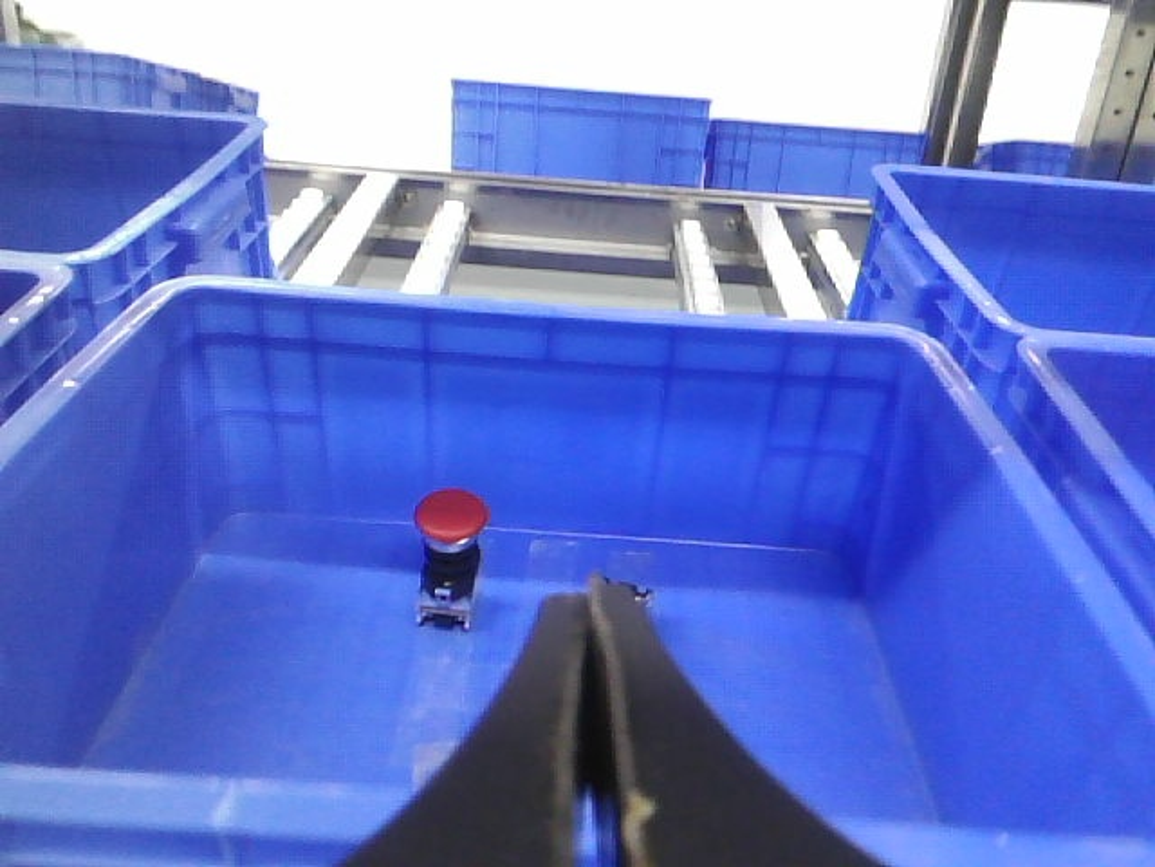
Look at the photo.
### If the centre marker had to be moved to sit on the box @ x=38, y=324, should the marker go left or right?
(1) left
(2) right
(1) left

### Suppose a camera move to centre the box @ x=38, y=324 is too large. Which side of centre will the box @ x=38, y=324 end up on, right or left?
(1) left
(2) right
(2) right

